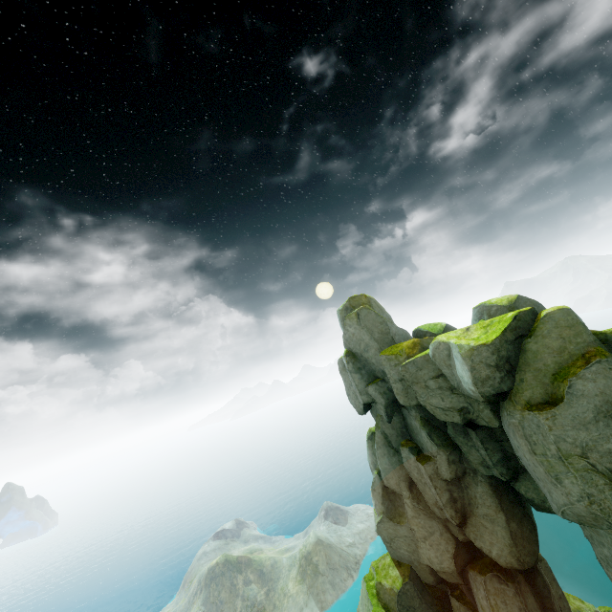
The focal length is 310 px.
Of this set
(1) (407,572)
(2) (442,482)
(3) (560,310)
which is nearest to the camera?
(3) (560,310)

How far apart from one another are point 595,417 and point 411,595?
1407 centimetres

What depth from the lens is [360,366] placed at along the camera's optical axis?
16125 millimetres

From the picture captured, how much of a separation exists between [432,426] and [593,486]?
6.45 meters

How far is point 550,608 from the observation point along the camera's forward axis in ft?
41.3

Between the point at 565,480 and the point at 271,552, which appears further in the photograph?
the point at 271,552

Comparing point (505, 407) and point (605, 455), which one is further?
point (505, 407)

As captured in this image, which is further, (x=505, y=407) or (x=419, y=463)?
(x=419, y=463)

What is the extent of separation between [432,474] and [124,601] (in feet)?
324

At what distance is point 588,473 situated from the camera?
7152 millimetres

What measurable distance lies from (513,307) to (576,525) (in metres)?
57.9

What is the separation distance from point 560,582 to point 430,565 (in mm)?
38779

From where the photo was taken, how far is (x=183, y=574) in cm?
7725

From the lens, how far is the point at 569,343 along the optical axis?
27.8 ft

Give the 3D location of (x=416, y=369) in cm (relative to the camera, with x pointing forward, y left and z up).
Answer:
(1169, -422, -243)

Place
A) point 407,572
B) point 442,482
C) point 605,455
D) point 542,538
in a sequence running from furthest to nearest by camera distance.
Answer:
point 542,538 > point 407,572 > point 442,482 > point 605,455

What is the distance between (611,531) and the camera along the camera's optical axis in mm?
6875

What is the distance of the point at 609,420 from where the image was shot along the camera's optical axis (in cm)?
734

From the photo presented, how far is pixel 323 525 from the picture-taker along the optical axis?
2103 inches

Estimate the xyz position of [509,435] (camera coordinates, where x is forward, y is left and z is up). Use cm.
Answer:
(920, -611, -390)

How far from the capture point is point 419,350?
12.9 meters

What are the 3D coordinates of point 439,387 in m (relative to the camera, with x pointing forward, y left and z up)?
(11.33, -4.94, -3.03)

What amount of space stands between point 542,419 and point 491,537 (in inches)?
314
